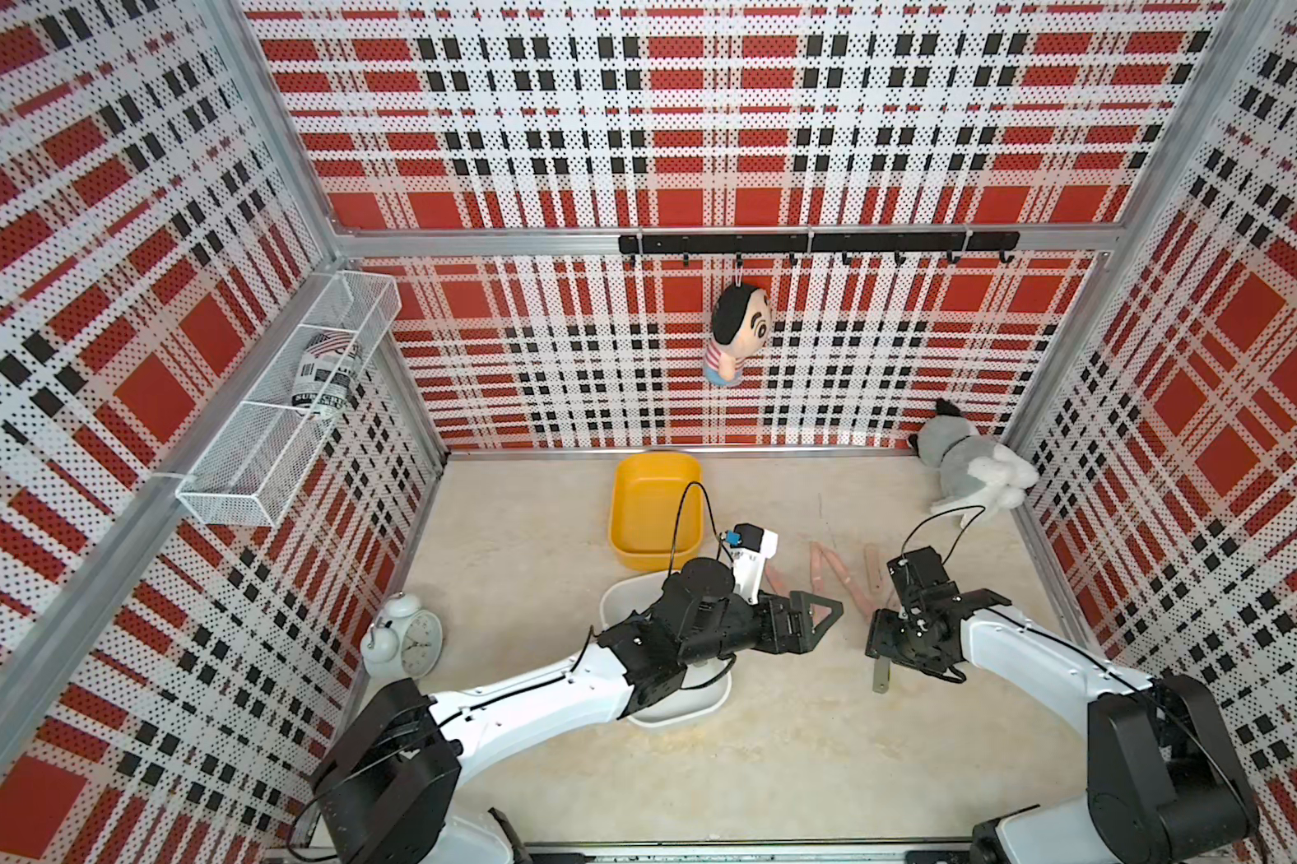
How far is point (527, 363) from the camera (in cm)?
112.2
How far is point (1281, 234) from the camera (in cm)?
69.2
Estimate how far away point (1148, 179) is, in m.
0.848
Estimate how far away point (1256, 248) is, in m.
0.725
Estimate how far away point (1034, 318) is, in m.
1.046
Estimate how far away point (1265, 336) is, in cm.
71.3
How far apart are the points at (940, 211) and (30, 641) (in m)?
1.144
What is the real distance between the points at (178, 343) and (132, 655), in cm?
33.3
